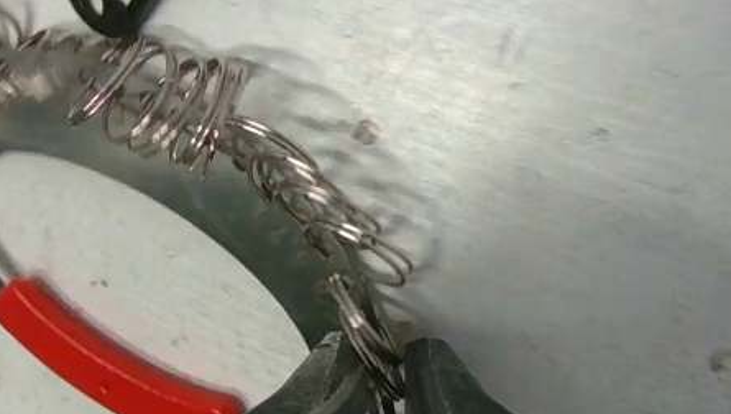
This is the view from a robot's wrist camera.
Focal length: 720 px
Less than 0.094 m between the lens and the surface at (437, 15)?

nope

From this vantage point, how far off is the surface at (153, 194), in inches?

I'd say 6 in.

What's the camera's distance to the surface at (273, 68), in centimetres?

Somewhere near 14 cm.

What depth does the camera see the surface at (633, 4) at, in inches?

That's 4 in.

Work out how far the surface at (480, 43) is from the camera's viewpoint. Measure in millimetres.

About 123 mm from the camera.

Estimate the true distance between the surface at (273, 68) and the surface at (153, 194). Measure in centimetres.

Approximately 4 cm.

